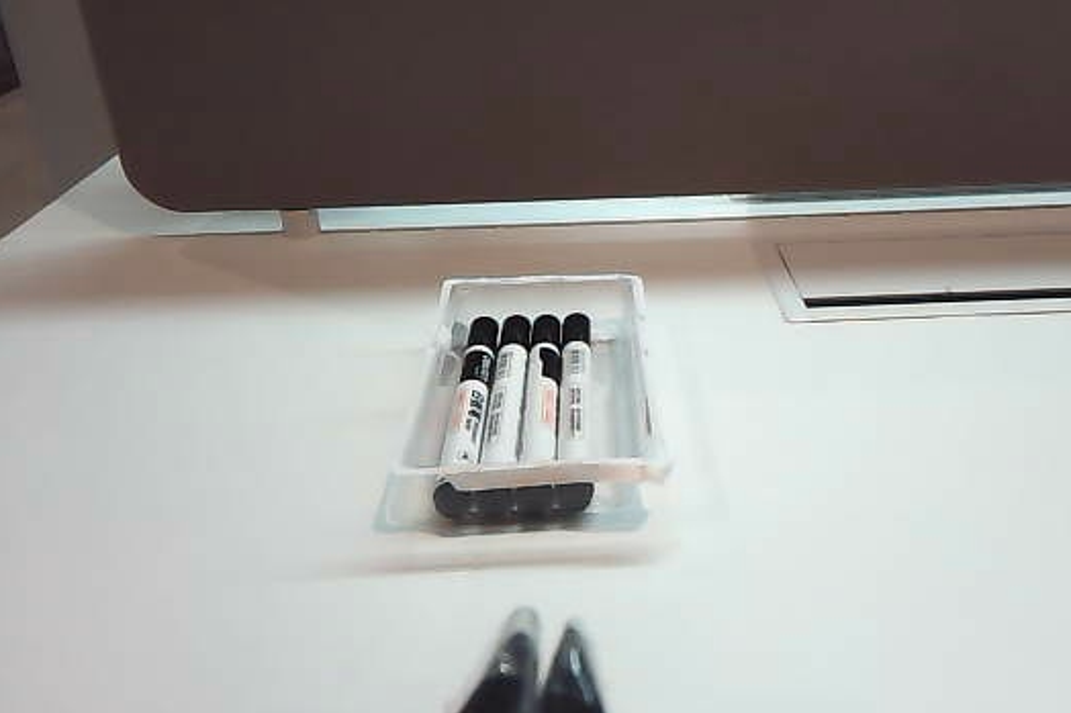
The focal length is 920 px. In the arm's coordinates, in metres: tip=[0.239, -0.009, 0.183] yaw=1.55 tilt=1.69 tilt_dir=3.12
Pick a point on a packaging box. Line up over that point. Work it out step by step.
Packaging box: at (612, 395)
Where the gripper would land: below the image
Offset right in the image ≈ -0.008 m
Offset up in the image ≈ 0.305 m
Image right, in the arm's axes = (cos(yaw), sin(yaw)) = (cos(1.55), sin(1.55)) = (0.021, 1.000)
Image up, in the arm's axes = (-sin(yaw), cos(yaw)) = (-1.000, 0.021)
Move = offset right * image right + offset up * image up = -0.008 * (0.021, 1.000) + 0.305 * (-1.000, 0.021) = (-0.305, -0.002) m
Goal = tip + move = (0.239, -0.009) + (-0.305, -0.002) = (-0.066, -0.011) m
Length of the move = sqrt((-0.305)^2 + (-0.002)^2) = 0.305 m
Lined up already (within 0.02 m)? 0.305 >= 0.02, so no
